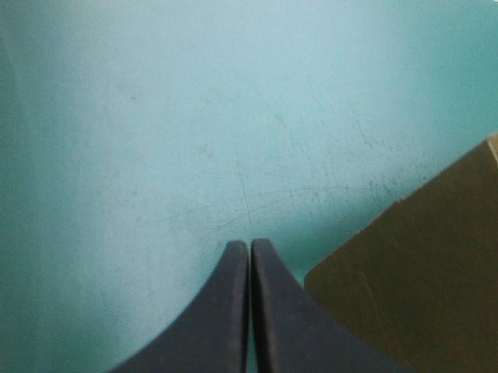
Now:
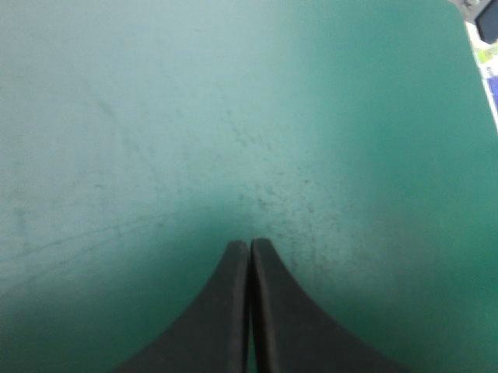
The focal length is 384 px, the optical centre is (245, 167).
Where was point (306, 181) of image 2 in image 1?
[422, 176]
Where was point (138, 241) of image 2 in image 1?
[303, 201]
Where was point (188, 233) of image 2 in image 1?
[334, 201]
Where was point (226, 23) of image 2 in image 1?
[353, 62]
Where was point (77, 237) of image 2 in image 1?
[269, 193]
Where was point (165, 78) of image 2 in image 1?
[314, 100]
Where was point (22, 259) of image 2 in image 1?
[243, 201]
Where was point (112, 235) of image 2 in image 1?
[288, 195]
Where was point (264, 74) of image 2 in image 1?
[383, 96]
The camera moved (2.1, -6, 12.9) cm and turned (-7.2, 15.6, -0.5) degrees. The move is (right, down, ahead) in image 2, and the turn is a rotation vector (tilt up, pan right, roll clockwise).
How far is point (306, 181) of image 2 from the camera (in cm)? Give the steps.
Same point in image 1: (422, 176)
Lens distortion: small
Without the rotation = (422, 176) rotated by (7.2, -15.6, 0.5) degrees = (307, 130)
Shift in y = 130 - 181 = -51 px
Pixels from centre = 130 - 167 = -37 px
Depth = (focal length * move down - pixels from centre * move ahead) / shift = (384 * (-6) - (-37) * 12.9) / (-51) = (-2304 - (-477.3)) / (-51) = -1826.7 / (-51) = 35.8 cm
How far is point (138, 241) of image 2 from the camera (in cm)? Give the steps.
Same point in image 1: (303, 201)
Lens distortion: small
Without the rotation = (303, 201) rotated by (7.2, -15.6, 0.5) degrees = (198, 152)
Shift in y = 152 - 241 = -89 px
Pixels from centre = 152 - 167 = -15 px
Depth = (focal length * move down - pixels from centre * move ahead) / shift = (384 * (-6) - (-15) * 12.9) / (-89) = (-2304 - (-193.5)) / (-89) = -2110.5 / (-89) = 23.7 cm
